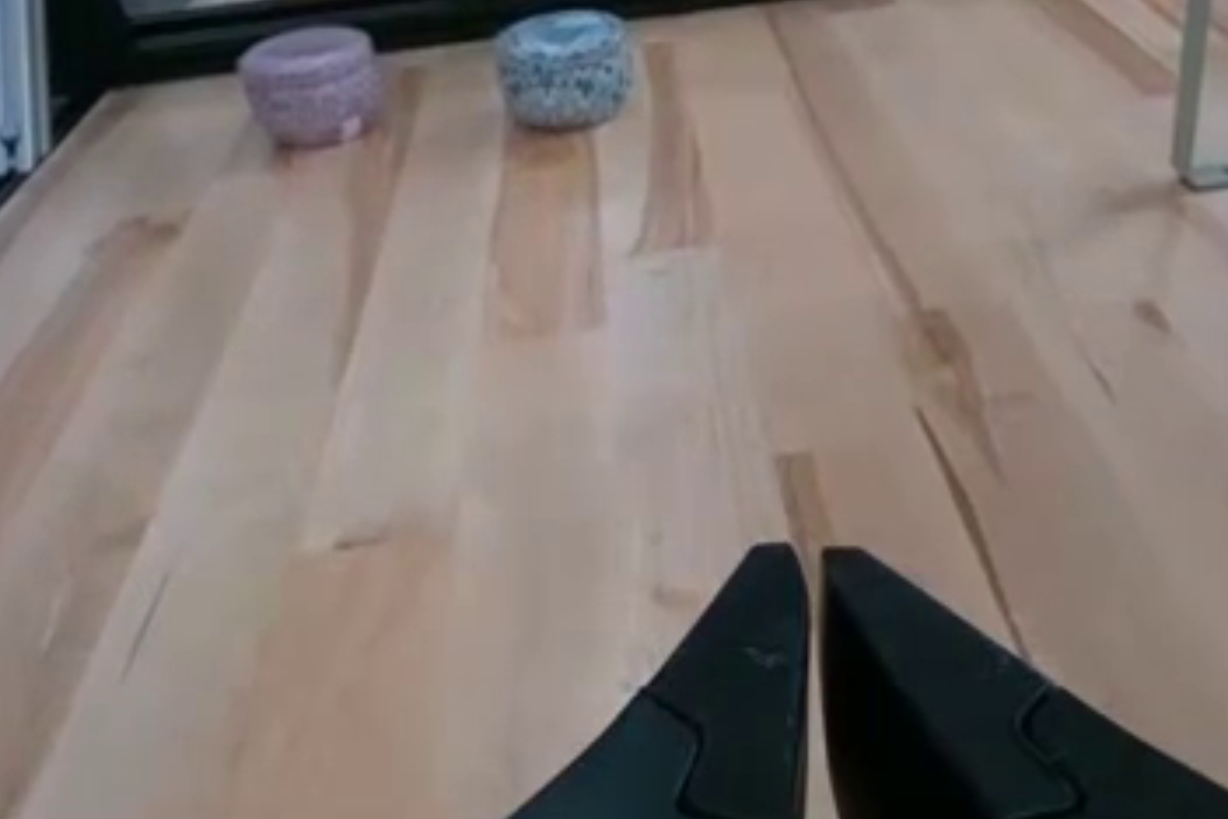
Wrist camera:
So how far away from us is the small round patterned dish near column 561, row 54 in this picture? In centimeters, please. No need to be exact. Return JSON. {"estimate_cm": 50}
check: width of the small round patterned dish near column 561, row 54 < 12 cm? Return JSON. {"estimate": true}
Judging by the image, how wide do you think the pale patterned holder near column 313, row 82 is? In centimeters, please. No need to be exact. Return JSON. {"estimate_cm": 6}
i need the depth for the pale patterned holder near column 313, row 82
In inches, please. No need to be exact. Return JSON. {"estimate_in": 20}
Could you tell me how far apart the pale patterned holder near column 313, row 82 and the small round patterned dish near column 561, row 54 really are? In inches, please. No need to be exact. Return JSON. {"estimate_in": 5}
